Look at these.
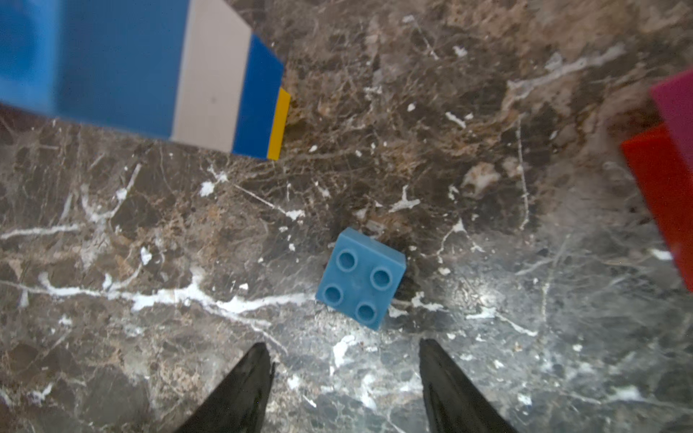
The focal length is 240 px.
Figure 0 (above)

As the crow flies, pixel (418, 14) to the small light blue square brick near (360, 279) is 11 cm.
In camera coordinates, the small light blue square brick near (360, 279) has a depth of 11 cm.
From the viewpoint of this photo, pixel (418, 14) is 11 cm away.
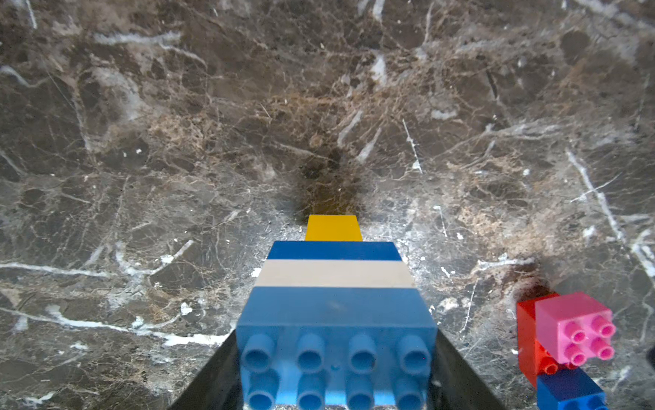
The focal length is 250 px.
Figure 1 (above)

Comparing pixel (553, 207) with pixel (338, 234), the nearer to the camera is pixel (338, 234).
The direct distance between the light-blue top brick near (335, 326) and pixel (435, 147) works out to 12 cm.
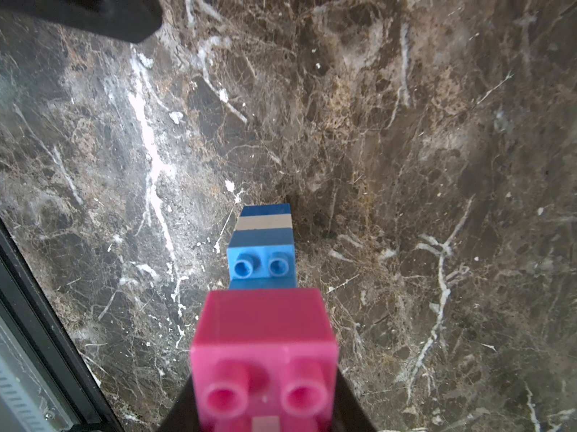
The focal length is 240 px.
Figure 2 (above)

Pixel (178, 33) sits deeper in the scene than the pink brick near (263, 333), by 10 cm.
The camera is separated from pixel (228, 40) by 16 cm.
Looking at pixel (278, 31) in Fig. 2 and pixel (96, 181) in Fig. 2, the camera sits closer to pixel (278, 31) in Fig. 2.
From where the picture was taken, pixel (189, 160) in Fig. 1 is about 16 cm away.
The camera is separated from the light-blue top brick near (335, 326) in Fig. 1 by 8 cm.
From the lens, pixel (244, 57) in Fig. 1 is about 14 cm away.
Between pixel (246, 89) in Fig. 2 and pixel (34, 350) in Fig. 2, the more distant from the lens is pixel (34, 350) in Fig. 2.
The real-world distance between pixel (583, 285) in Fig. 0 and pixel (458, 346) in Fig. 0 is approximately 6 cm.
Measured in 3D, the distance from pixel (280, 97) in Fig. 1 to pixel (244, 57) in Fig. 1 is 3 cm.
